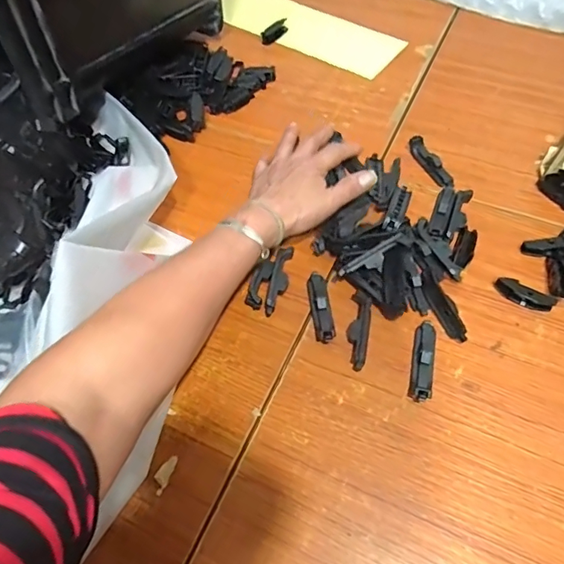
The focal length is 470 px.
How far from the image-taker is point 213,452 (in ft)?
1.278

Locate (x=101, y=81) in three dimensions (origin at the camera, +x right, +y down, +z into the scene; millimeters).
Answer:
(-215, -239, 559)

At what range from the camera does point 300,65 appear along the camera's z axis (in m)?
0.650

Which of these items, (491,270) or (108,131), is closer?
(491,270)

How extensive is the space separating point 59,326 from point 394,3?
2.245 feet

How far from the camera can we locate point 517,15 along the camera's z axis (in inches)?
25.38

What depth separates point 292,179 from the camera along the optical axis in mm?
464

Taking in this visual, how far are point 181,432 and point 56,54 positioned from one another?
40.4cm

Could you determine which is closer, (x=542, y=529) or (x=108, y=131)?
(x=542, y=529)

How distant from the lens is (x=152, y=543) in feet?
1.171

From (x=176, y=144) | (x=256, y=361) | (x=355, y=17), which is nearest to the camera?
(x=256, y=361)

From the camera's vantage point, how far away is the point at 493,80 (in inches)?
23.62

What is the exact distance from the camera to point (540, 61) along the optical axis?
61.0 cm

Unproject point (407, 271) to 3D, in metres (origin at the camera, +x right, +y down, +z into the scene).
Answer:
(0.120, -0.010, 0.444)

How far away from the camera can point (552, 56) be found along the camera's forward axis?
61.4 cm

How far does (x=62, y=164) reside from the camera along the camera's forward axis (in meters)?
0.511

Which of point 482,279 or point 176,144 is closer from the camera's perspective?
point 482,279

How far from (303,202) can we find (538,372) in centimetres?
25.8

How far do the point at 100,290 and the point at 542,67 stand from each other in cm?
60.8

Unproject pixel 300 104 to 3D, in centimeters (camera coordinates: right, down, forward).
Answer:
(2.5, -23.0, 60.5)

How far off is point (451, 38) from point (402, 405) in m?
0.528

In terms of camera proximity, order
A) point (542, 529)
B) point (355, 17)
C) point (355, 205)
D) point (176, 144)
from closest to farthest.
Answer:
point (542, 529), point (355, 205), point (176, 144), point (355, 17)

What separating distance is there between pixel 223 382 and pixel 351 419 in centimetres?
11.7
